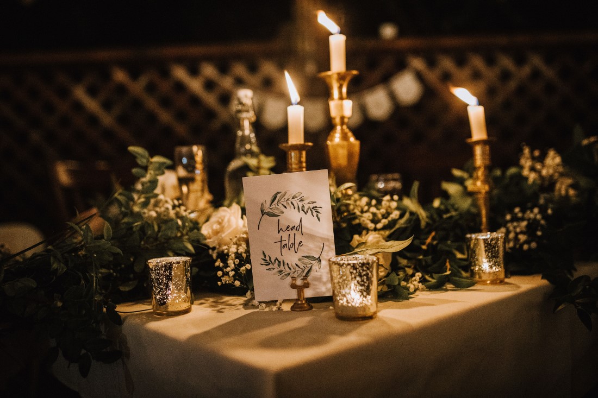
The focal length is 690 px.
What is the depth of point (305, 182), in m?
0.84
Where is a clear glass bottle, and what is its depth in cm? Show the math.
Pixel: (241, 149)
Edges: (234, 202), (249, 89)
Apparent span = sqrt((249 - 234)^2 + (202 - 89)^2) = 114 px
Physical span: about 18.4 cm
Distance = focal length * physical span / apparent span = 690 * 18.4 / 114 = 111.4 cm
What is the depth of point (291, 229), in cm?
84.0
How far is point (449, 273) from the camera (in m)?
0.92
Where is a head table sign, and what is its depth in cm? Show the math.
Pixel: (289, 233)
Edges: (288, 173), (292, 297)
Apparent span = sqrt((292 - 288)^2 + (297 - 173)^2) = 124 px
Physical span: about 15.2 cm
Distance = focal length * physical span / apparent span = 690 * 15.2 / 124 = 84.6 cm
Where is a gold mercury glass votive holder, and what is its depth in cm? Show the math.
Pixel: (354, 286)
Edges: (352, 254), (357, 320)
Apparent span = sqrt((357 - 352)^2 + (320 - 254)^2) = 66 px
Physical span: about 7.3 cm
Distance = focal length * physical span / apparent span = 690 * 7.3 / 66 = 76.3 cm
